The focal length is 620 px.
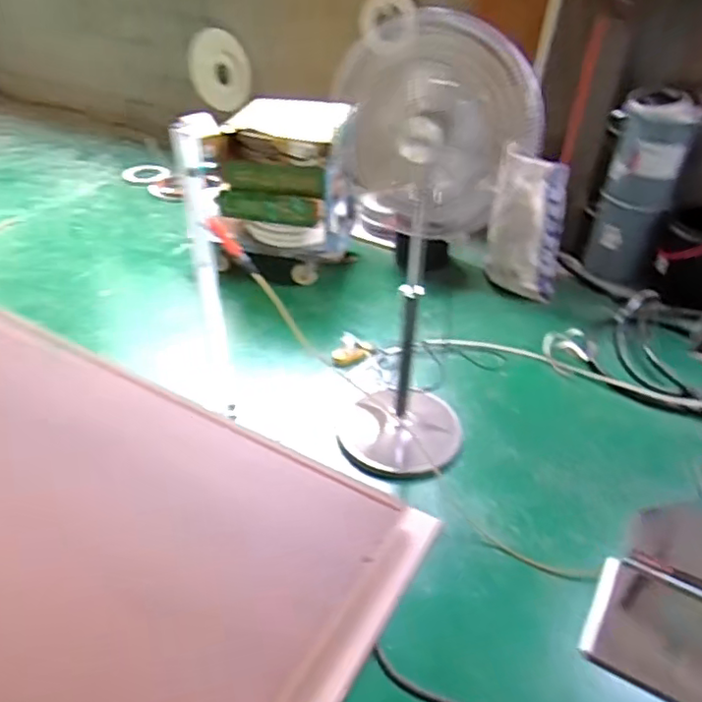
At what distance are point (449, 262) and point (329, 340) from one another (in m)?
0.701

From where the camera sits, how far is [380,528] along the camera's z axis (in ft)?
2.742

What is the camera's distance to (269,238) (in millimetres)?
2750

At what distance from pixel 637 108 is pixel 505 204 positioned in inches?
22.52

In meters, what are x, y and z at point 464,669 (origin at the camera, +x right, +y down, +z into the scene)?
(0.315, 0.882, 1.707)

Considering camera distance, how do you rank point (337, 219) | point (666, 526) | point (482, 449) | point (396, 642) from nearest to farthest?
1. point (666, 526)
2. point (396, 642)
3. point (482, 449)
4. point (337, 219)

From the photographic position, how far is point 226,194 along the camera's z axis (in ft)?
8.786

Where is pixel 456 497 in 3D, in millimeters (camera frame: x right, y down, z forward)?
(336, 468, 1973)

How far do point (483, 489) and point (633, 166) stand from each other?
146.0 cm

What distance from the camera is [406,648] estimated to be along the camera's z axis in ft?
6.000

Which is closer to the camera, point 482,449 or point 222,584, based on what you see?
point 222,584

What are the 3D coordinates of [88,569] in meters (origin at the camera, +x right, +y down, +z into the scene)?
(-0.360, 0.301, 0.841)

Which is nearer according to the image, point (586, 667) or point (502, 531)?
point (586, 667)

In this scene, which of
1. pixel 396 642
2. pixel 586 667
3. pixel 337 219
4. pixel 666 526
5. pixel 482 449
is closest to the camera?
pixel 666 526

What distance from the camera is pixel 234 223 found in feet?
8.721

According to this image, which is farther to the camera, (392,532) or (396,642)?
(396,642)

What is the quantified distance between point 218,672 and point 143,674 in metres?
0.100

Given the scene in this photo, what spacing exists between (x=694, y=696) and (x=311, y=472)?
3.827 feet

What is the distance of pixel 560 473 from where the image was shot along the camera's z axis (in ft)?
6.563

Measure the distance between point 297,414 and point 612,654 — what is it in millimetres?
1128

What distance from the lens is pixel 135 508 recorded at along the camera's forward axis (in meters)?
0.876

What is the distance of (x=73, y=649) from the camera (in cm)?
81.0

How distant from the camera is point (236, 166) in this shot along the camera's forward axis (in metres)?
2.627
